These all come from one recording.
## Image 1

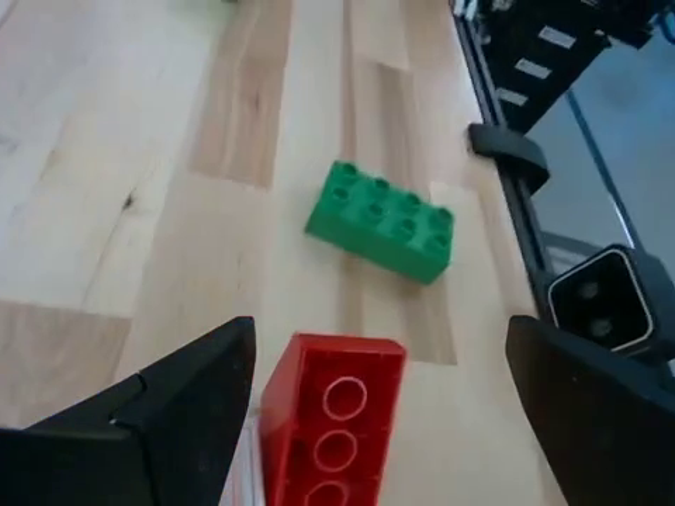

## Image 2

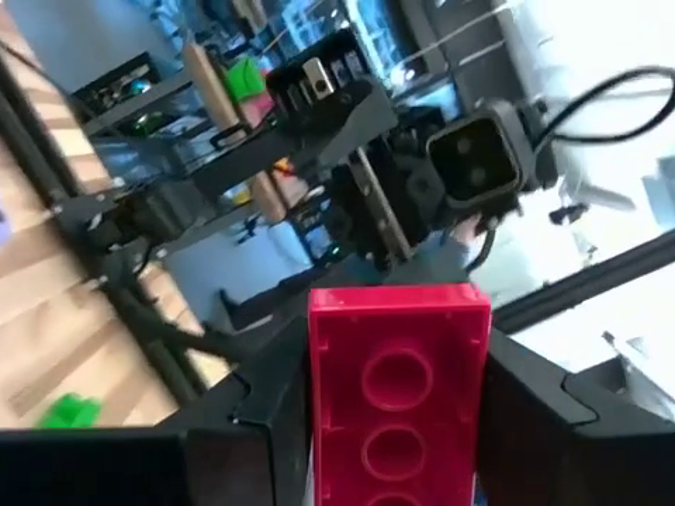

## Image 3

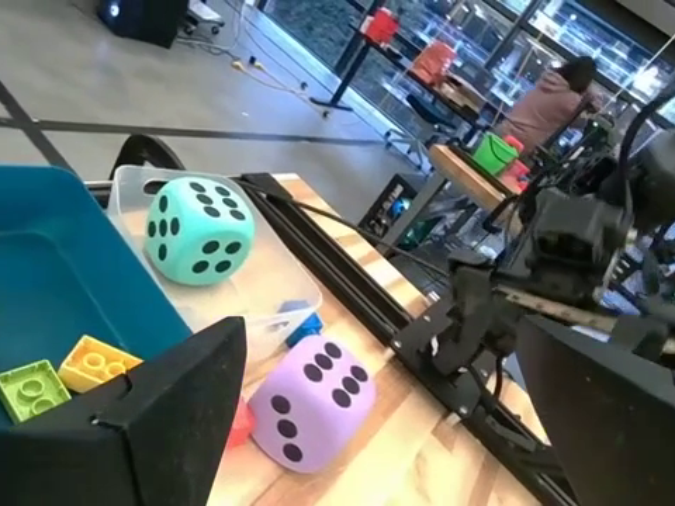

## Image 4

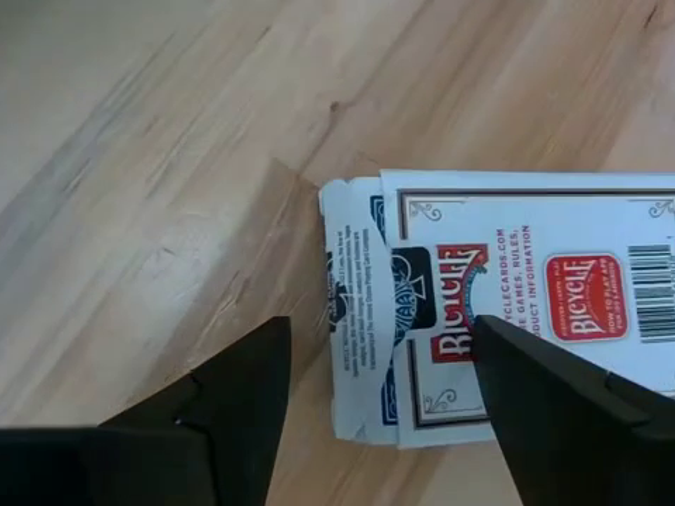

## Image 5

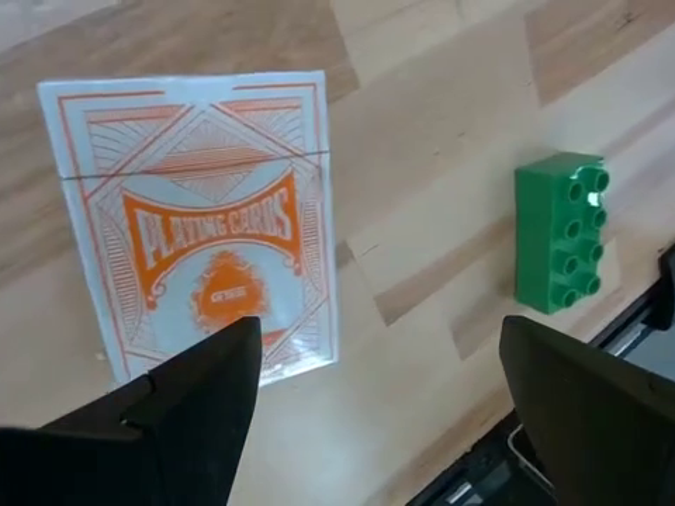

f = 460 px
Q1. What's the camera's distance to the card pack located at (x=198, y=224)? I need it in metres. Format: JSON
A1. {"estimate_m": 0.119}

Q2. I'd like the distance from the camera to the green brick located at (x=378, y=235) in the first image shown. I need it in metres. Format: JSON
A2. {"estimate_m": 0.199}

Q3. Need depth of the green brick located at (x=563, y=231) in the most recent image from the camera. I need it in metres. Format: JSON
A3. {"estimate_m": 0.185}

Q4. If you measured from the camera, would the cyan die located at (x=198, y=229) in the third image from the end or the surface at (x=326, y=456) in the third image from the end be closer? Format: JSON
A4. {"estimate": "surface at (x=326, y=456) in the third image from the end"}

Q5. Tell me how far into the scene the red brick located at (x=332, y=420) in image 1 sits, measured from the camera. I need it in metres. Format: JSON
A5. {"estimate_m": 0.128}

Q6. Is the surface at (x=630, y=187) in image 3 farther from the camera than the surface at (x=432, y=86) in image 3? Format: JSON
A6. {"estimate": false}

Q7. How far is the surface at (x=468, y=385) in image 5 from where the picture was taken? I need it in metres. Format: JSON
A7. {"estimate_m": 0.217}

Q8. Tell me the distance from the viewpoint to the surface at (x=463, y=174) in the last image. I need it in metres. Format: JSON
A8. {"estimate_m": 0.178}

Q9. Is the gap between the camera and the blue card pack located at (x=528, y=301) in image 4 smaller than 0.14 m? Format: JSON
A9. {"estimate": true}

